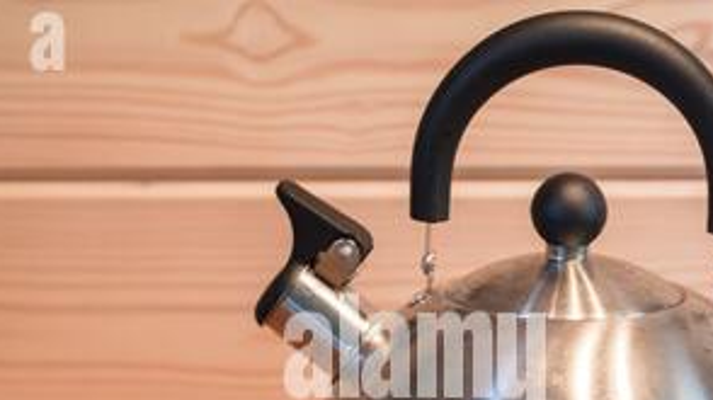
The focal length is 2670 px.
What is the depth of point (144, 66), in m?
1.157
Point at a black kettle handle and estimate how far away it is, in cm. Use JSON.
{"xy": [583, 52], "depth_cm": 98.8}
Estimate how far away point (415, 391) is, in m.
0.987
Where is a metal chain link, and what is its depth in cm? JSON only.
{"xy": [428, 265], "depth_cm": 101.8}
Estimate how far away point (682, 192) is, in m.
1.174
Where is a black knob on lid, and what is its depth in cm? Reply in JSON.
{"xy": [568, 209], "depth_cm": 99.8}
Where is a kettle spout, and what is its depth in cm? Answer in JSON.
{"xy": [321, 284], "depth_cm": 102.0}
